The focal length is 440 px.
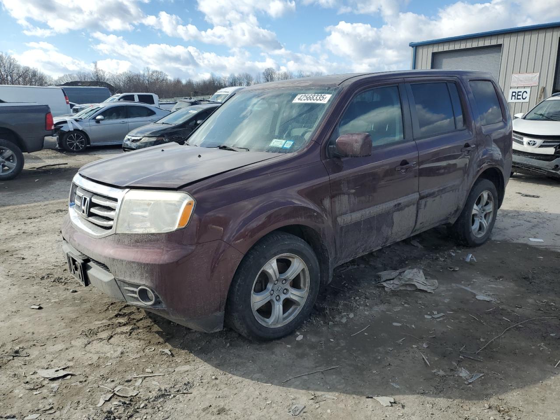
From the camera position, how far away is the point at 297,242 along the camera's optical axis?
3.16 meters

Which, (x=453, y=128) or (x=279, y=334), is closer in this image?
(x=279, y=334)

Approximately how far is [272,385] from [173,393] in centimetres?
61

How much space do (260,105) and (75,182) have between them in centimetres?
171

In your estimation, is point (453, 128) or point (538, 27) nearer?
point (453, 128)

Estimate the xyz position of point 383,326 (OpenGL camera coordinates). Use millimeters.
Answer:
(802, -908, -3445)

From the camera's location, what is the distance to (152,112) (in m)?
15.5

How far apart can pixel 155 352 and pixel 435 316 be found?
86.6 inches

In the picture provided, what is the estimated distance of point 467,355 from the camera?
306cm

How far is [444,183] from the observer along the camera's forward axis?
14.4 ft

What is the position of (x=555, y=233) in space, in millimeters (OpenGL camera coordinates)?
(3566, -309, -5730)

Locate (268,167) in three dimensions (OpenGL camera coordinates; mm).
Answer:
(-81, 296, -3104)

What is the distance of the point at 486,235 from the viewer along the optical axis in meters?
5.27

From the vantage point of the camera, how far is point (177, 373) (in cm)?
288

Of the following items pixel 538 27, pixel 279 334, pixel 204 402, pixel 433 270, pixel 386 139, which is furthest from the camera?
pixel 538 27

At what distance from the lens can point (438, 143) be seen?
14.0ft

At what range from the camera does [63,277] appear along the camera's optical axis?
439cm

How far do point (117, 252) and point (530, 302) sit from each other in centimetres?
341

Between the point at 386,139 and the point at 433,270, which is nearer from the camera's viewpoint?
the point at 386,139

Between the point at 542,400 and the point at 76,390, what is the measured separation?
109 inches

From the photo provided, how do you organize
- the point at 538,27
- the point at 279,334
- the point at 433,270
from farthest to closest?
the point at 538,27, the point at 433,270, the point at 279,334

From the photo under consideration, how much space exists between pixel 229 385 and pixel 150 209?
1206 mm

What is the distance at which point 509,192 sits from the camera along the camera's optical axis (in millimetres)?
8234
